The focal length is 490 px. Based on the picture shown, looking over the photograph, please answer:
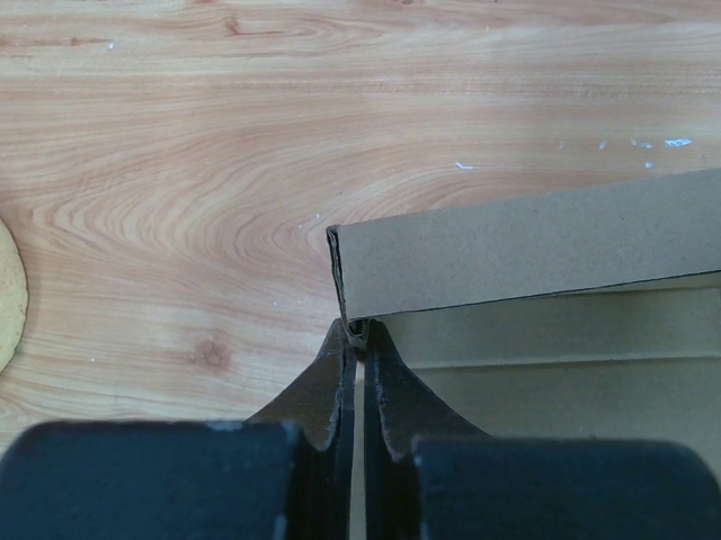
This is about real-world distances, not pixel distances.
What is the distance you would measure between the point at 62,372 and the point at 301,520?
0.210 metres

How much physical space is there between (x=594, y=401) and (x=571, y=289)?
95 mm

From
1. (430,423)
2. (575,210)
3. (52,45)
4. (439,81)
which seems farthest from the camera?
(52,45)

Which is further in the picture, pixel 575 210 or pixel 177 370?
pixel 177 370

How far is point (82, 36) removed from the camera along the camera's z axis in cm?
22.2

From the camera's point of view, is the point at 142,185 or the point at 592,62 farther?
the point at 142,185

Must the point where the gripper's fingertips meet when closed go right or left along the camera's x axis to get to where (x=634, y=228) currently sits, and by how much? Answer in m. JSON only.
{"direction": "right", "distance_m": 0.058}

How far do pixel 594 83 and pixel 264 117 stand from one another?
0.434 ft

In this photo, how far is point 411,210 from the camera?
19.2 cm

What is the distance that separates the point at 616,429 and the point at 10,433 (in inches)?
9.62

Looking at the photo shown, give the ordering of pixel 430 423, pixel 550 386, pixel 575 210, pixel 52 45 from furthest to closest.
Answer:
pixel 52 45 → pixel 550 386 → pixel 575 210 → pixel 430 423

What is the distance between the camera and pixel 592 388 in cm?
17.3

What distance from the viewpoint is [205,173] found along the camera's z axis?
0.206 meters

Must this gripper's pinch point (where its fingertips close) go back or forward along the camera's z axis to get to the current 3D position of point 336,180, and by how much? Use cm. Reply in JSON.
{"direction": "forward", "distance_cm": 4.8}

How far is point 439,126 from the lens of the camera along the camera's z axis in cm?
19.4

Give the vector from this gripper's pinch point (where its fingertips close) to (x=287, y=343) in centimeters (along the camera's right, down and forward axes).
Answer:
(-2.9, 1.0, 4.4)

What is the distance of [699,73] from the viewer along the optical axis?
0.594 feet

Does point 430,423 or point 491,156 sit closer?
point 430,423

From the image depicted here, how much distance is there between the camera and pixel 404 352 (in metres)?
0.183

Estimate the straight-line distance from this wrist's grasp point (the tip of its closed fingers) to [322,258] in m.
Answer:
0.054

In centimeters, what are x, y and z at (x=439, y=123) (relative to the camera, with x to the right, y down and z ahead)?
(3.2, -5.8, 19.4)

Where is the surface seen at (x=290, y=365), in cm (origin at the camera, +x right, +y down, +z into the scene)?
(-2.8, 3.8, 19.3)

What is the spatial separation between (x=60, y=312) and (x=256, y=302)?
0.290ft

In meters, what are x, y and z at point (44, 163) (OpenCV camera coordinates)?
(-0.142, -0.048, 0.218)

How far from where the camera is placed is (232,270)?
200mm

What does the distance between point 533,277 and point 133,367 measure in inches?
6.69

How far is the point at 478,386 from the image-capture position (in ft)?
0.587
